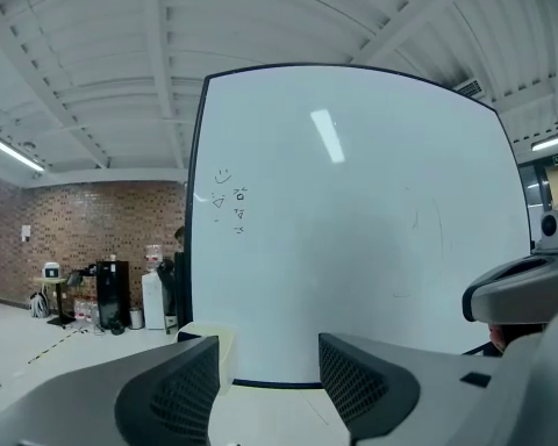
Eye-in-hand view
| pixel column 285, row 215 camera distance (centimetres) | 37.6 |
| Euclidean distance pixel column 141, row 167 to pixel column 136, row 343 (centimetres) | 286.7 |
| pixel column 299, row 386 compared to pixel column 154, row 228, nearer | pixel column 299, row 386 |
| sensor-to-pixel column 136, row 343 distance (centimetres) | 152.9 |
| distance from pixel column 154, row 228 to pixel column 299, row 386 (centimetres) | 313.3 |
